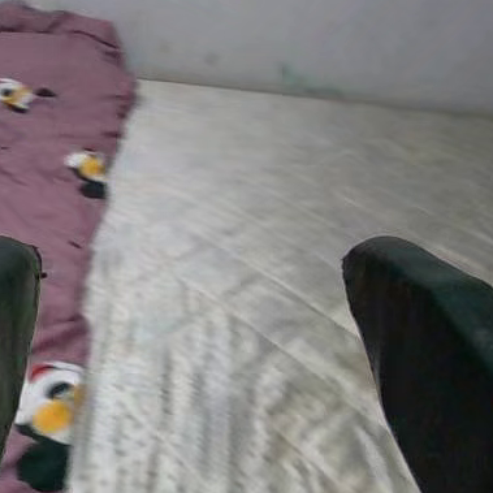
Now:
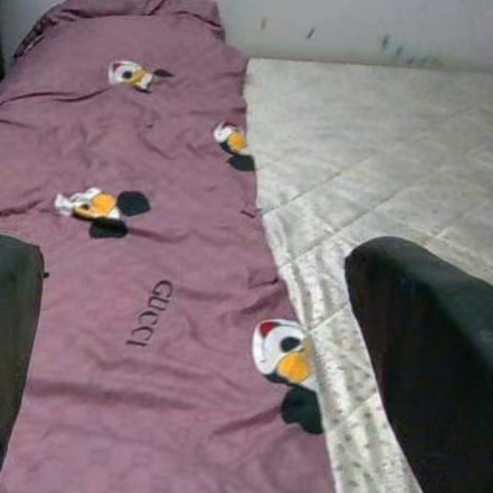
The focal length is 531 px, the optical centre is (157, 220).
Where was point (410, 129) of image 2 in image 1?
[285, 161]
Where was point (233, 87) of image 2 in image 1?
[111, 110]
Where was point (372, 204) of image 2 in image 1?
[217, 238]
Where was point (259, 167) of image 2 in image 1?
[114, 195]
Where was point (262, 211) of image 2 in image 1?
[94, 242]
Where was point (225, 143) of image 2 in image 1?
[77, 169]
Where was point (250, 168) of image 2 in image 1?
[98, 196]
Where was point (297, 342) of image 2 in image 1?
[68, 389]
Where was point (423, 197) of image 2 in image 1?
[271, 232]
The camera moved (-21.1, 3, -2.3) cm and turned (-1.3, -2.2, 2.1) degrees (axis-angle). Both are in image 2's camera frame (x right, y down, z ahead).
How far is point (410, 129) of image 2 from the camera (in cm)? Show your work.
In image 1: (285, 161)
Lens distortion: small
Without the rotation = (285, 161) rotated by (1.3, 2.2, -2.1) degrees = (305, 143)
Shift in x = 305 - 410 = -105 px
Pixels from centre = 305 - 157 = 148 px
Depth = (focal length · move right - pixels from centre · move ahead) / shift = (531 · (-21.1) - 148 · (-2.3)) / (-105) = (-11204.1 - (-340.4)) / (-105) = -10863.7 / (-105) = 103.5 cm
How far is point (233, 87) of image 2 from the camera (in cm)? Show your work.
In image 1: (111, 110)
Lens distortion: small
Without the rotation = (111, 110) rotated by (1.3, 2.2, -2.1) degrees = (127, 99)
Shift in x = 127 - 233 = -106 px
Pixels from centre = 127 - 157 = -30 px
Depth = (focal length · move right - pixels from centre · move ahead) / shift = (531 · (-21.1) - (-30) · (-2.3)) / (-106) = (-11204.1 - 69) / (-106) = -11273.1 / (-106) = 106.4 cm
